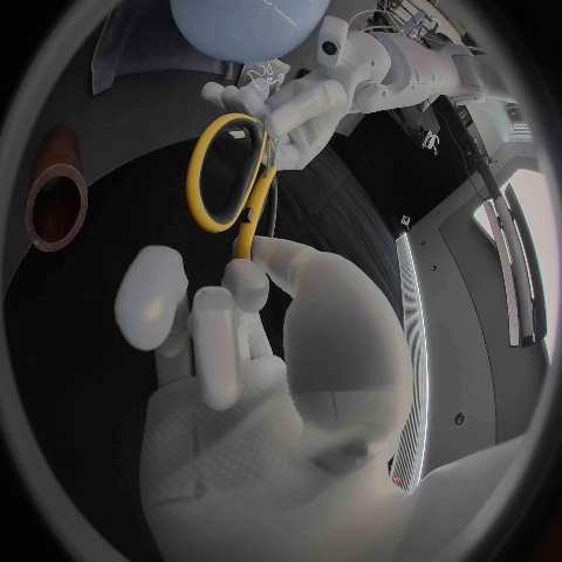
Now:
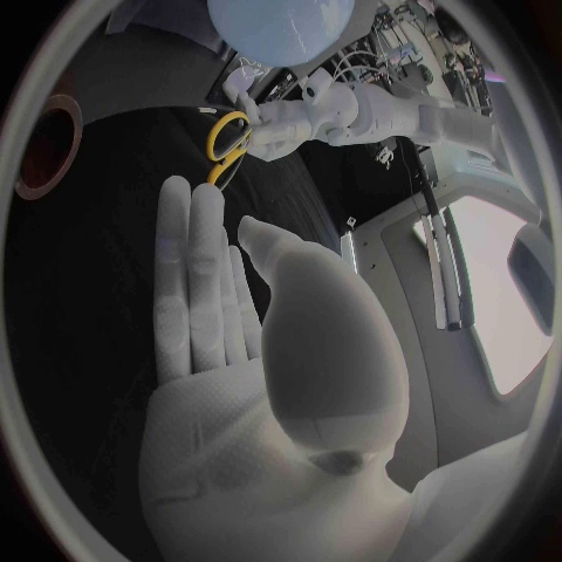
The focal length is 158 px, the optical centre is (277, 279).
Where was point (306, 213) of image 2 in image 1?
[356, 220]
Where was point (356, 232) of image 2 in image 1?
[412, 231]
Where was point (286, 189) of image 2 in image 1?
[331, 197]
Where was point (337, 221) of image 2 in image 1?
[391, 223]
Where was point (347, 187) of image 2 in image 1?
[396, 184]
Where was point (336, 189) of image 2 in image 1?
[385, 187]
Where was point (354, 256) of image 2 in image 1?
[412, 259]
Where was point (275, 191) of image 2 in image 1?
[320, 201]
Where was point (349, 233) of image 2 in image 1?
[404, 234]
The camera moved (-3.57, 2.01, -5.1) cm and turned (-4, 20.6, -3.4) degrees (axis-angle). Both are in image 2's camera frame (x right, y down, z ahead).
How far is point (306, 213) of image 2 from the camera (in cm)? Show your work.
Same point in image 1: (356, 220)
Lens distortion: too large to triangulate
Estimated depth ≈ 152.4 cm
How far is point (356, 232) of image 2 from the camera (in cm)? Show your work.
Same point in image 1: (412, 231)
Lens distortion: too large to triangulate
Estimated depth ≈ 228.2 cm
